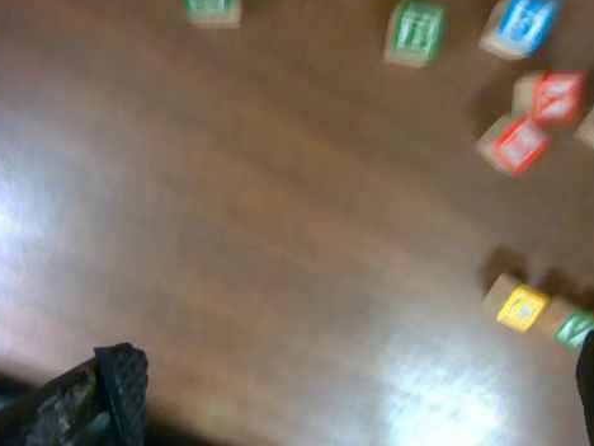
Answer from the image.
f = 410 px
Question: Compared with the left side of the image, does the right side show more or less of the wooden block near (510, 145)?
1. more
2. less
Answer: 1

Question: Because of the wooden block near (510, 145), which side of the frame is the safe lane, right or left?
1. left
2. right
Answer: 1

